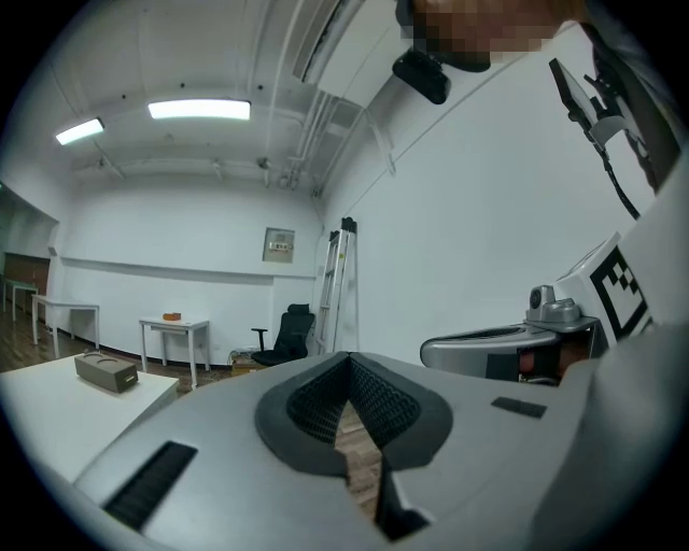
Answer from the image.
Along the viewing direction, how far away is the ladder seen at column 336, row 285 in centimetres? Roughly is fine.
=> 142
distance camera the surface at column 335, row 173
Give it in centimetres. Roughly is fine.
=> 222
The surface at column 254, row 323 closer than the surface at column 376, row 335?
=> nope
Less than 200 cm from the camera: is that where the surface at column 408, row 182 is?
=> yep
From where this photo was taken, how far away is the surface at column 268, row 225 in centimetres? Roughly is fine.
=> 235
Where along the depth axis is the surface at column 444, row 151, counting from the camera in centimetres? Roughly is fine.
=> 74
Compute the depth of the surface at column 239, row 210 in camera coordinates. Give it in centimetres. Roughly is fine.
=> 217
